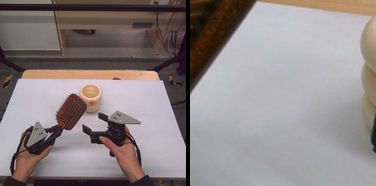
the surface at (243, 6) camera depth	11 cm.
camera range to the surface at (197, 97)	38 cm.
closer: the surface at (339, 74) or the surface at (247, 185)	The surface at (247, 185).
